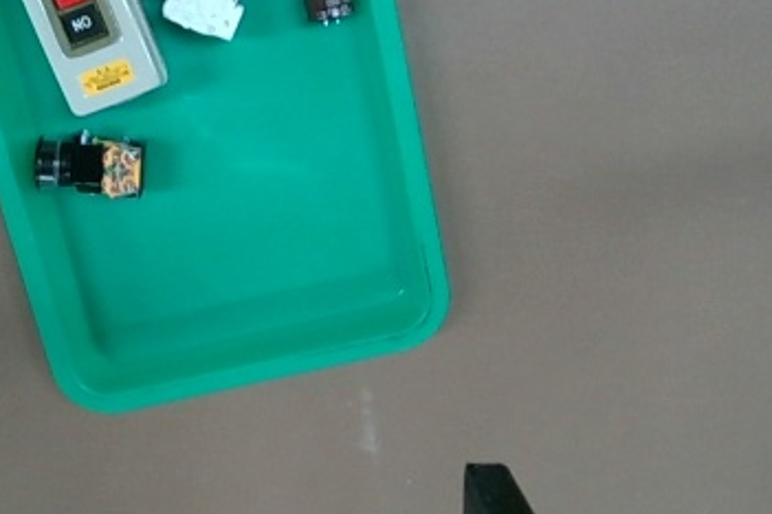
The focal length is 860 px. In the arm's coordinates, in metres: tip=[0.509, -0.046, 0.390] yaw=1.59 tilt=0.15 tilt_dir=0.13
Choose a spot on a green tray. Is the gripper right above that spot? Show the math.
Green tray: at (276, 251)
Spot straight below the gripper: (243, 115)
Error right in the image ≈ 0.018 m
Error up in the image ≈ -0.092 m
Image right, in the arm's axes = (cos(yaw), sin(yaw)) = (cos(1.59), sin(1.59)) = (-0.019, 1.000)
Image up, in the arm's axes = (-sin(yaw), cos(yaw)) = (-1.000, -0.019)
Move = error right × image right + error up × image up = 0.018 × (-0.019, 1.000) + (-0.092) × (-1.000, -0.019) = (0.092, 0.020) m
Target = tip + move = (0.509, -0.046) + (0.092, 0.020) = (0.601, -0.026) m
Length of the move = √(0.092² + 0.020²) = 0.094 m
Lined up (within 0.02 m)? 0.094 ≥ 0.02, so no
